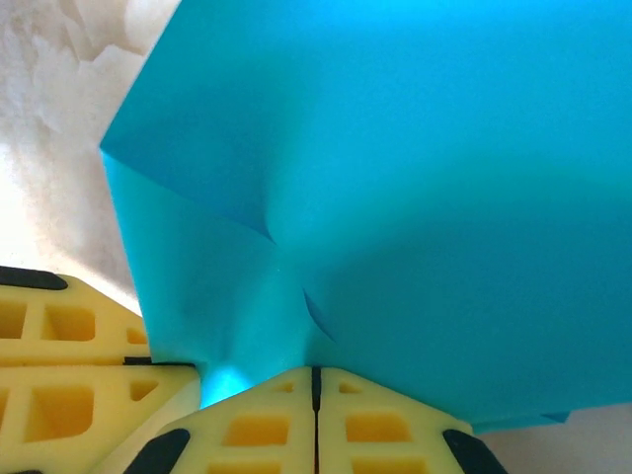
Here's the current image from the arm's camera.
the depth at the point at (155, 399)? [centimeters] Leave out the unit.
8.0

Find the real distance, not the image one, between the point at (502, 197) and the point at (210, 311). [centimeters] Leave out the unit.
7.3

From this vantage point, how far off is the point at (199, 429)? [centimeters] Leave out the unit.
6.5

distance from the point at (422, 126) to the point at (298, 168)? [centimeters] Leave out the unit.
2.7

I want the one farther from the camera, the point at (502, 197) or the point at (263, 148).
point at (263, 148)

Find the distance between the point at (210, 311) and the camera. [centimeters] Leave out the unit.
10.1

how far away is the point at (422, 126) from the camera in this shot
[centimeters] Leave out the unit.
6.9

